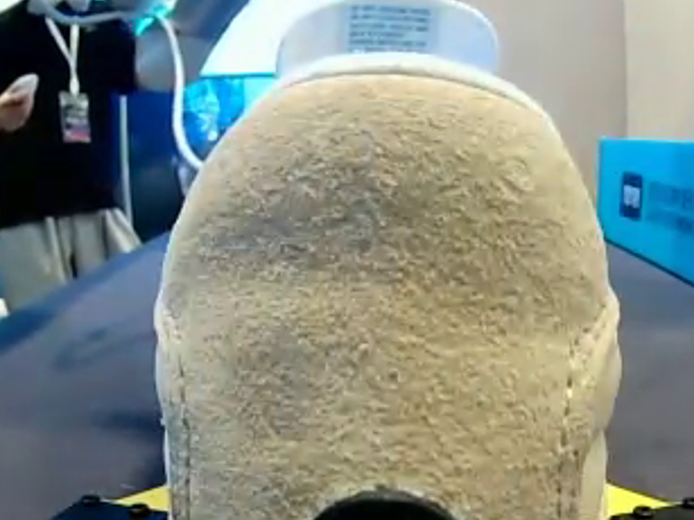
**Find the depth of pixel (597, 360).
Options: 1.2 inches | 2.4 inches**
2.4 inches

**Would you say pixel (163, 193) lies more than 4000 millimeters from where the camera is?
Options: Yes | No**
No

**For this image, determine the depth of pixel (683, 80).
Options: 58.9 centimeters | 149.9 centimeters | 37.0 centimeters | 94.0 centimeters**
149.9 centimeters

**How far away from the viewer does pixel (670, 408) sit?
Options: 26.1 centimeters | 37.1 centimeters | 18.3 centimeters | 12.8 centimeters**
18.3 centimeters

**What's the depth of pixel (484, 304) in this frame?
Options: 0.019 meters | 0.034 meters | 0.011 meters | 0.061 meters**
0.061 meters

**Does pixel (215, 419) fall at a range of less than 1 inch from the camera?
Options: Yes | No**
No

